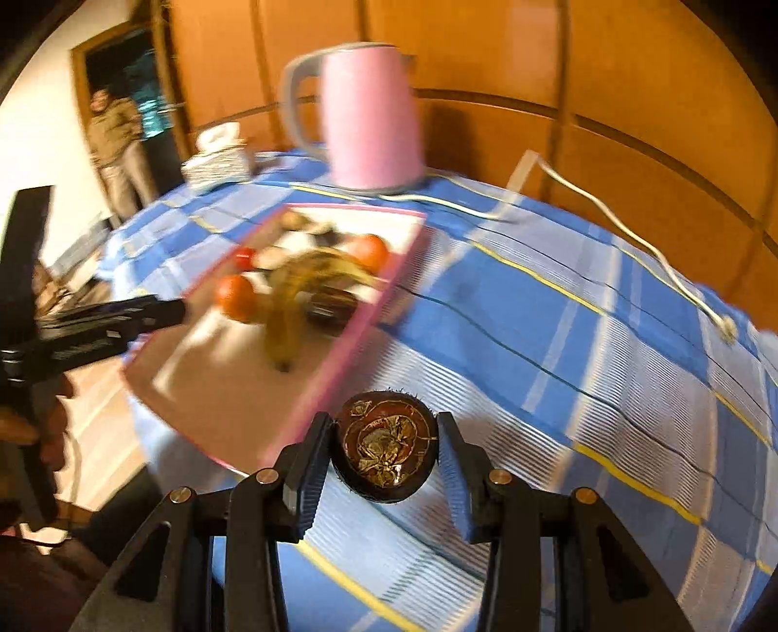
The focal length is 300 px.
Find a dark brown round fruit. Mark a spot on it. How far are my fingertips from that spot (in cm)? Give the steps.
Where the fingertips would meet: pixel (385, 422), depth ≈ 12.9 cm
Dark brown round fruit: pixel (384, 450), depth ≈ 9.7 cm
Ahead = object depth − fingertip depth = 9.7 − 12.9 = -3.2 cm
Right of the fingertips ≈ 0.0 cm
Down from the fingertips ≈ 0.1 cm
Straight-line distance = √(ahead² + right² + down²) = √((-3.2)² + 0.0² + 0.1²) = 3.2 cm
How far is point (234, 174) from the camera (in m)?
0.574
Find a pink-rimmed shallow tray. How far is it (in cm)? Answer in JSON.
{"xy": [203, 374], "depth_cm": 22.1}
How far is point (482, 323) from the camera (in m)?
0.243
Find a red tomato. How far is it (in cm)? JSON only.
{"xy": [244, 253], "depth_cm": 29.8}
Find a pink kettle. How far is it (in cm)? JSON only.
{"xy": [365, 101], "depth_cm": 30.4}
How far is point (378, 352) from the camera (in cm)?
22.7
